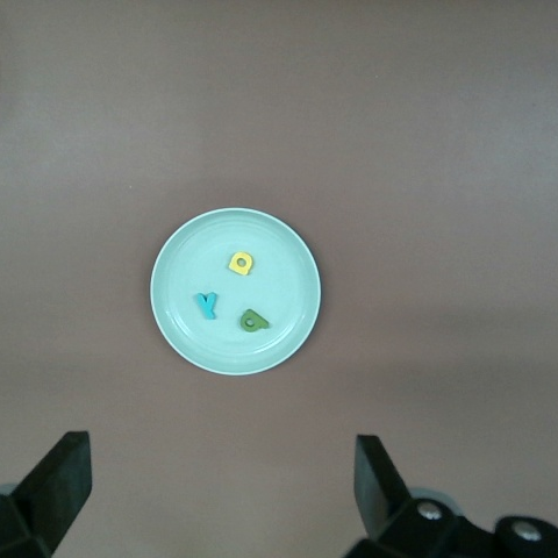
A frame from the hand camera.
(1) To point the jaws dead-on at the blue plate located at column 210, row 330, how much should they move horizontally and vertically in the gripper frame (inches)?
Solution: Go 1.6in left and 1.8in down.
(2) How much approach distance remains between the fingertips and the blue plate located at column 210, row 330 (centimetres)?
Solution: 38.8cm ahead.
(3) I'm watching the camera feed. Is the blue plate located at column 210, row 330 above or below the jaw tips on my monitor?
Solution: In the camera image, the blue plate located at column 210, row 330 is above the jaw tips.
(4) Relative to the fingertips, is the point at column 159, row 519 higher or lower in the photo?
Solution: The point at column 159, row 519 is lower in the photo.
